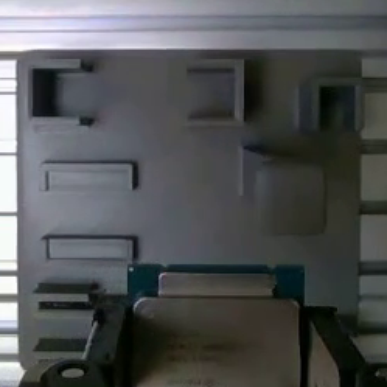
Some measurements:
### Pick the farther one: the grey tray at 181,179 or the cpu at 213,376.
the grey tray

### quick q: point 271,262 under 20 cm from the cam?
no

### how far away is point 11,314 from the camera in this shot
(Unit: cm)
It's 40.6 cm away.

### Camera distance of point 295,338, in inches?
I'd estimate 6.3 in.

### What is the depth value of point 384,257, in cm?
About 40.7 cm from the camera.

